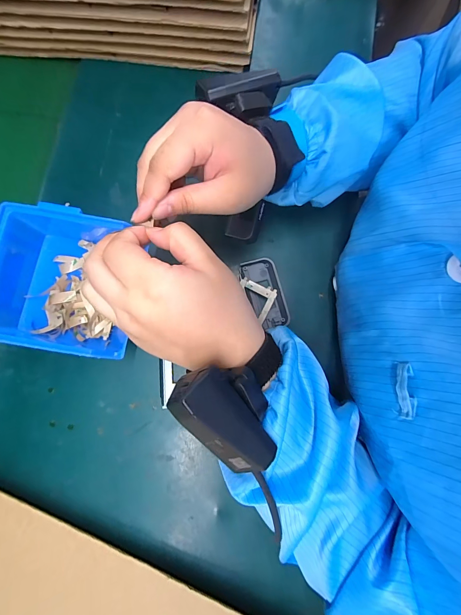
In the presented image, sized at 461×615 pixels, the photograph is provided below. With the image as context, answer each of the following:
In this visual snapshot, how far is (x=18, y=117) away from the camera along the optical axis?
366 mm

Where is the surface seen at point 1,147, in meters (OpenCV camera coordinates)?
(-0.283, -0.198, 0.363)

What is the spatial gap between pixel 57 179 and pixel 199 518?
38.2cm

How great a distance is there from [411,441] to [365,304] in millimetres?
97

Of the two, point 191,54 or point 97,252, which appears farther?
point 191,54

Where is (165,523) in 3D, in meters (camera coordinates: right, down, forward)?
(-0.060, 0.195, 0.296)

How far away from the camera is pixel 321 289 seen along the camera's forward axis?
33.1 cm

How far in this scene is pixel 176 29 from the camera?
315 mm

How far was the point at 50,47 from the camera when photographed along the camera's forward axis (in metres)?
0.350

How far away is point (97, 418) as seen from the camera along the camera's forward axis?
306mm

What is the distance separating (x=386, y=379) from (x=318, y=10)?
0.467 meters

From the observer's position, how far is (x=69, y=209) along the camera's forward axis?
0.266 m

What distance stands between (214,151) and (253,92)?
85 millimetres

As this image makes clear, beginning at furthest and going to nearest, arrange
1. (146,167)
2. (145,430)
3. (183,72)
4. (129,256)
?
(183,72) > (145,430) > (146,167) > (129,256)

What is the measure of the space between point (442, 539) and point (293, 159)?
256mm

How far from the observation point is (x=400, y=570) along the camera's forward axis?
0.203m

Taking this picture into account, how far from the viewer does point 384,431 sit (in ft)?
0.678

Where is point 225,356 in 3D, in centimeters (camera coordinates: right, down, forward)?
(-0.4, 3.2, 21.0)

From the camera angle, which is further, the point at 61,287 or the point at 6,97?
the point at 6,97

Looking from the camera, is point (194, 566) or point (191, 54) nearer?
point (194, 566)

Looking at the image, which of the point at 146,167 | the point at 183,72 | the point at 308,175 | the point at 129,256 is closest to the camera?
the point at 129,256

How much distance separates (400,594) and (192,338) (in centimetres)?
19.7

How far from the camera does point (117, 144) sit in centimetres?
34.7
